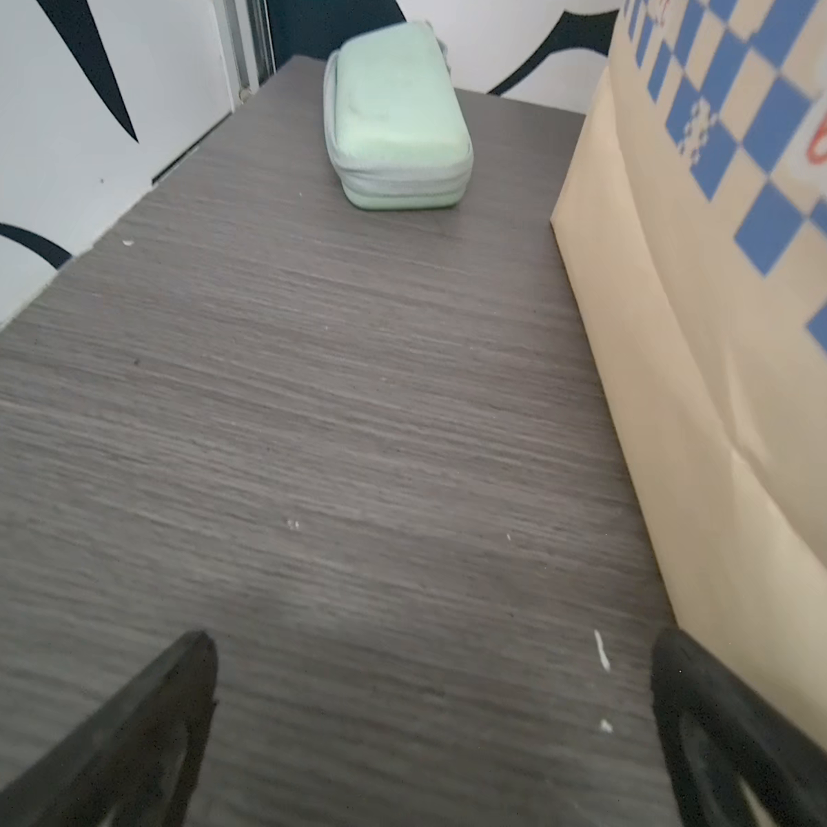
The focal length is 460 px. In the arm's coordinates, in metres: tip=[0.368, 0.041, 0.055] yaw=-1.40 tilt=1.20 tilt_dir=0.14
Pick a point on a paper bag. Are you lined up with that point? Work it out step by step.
Paper bag: pixel (814, 213)
Spot straight below the gripper: (410, 705)
Offset right in the picture ~ 0.069 m
Offset up in the picture ~ 0.057 m
Picture right, in the arm's axes = (cos(yaw), sin(yaw)) = (cos(-1.40), sin(-1.40)) = (0.170, -0.985)
Picture up, in the arm's axes = (-sin(yaw), cos(yaw)) = (0.985, 0.170)
Move = offset right * picture right + offset up * picture up = 0.069 * (0.170, -0.985) + 0.057 * (0.985, 0.170) = (0.068, -0.058) m
Target = tip + move = (0.368, 0.041) + (0.068, -0.058) = (0.436, -0.017) m
Distance to move = sqrt(0.068**2 + (-0.058)**2) = 0.089 m
Lined up (within 0.02 m)? 0.089 >= 0.02, so no
